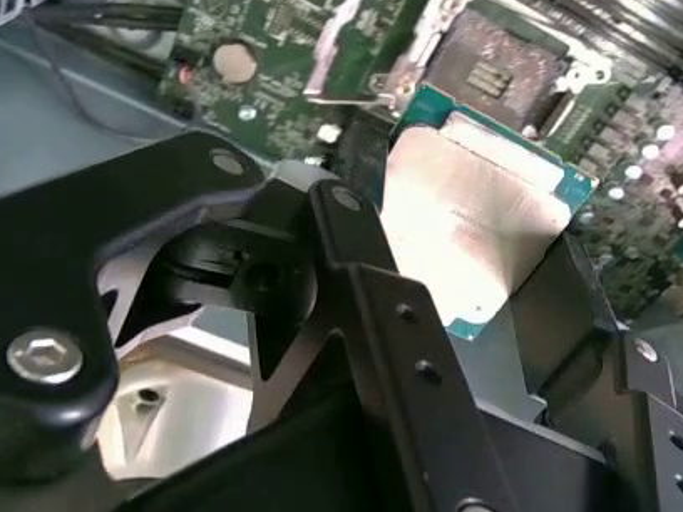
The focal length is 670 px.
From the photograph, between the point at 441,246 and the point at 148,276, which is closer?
the point at 148,276

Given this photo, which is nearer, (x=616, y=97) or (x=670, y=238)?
(x=616, y=97)

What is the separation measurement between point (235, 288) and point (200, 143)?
2.4cm

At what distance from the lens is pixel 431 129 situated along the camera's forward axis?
0.440ft

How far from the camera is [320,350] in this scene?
9.2cm

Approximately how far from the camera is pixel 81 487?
0.07 metres

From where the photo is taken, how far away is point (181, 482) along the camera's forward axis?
63 millimetres

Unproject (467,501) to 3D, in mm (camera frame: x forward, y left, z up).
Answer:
(63, -12, -24)

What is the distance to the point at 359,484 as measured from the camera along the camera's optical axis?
6.9 cm

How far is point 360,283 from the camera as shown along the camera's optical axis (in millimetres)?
89

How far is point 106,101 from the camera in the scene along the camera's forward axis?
0.33 meters

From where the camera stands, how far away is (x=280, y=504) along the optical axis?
64mm

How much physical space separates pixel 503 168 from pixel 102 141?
225 millimetres

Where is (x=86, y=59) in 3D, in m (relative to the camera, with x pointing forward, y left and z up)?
(0.351, 0.129, 0.100)

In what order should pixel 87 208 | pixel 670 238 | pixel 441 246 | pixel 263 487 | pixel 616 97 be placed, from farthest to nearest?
pixel 670 238
pixel 616 97
pixel 441 246
pixel 87 208
pixel 263 487

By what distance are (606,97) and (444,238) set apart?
220mm

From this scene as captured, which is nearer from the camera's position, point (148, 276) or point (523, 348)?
point (148, 276)

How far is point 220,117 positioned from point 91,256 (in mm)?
283

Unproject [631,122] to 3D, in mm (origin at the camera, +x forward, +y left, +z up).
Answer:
(326, -149, 68)

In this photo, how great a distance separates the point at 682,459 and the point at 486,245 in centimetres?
7.1

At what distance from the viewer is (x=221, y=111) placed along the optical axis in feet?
1.14

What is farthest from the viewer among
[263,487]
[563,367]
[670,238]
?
[670,238]

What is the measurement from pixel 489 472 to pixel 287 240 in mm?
51
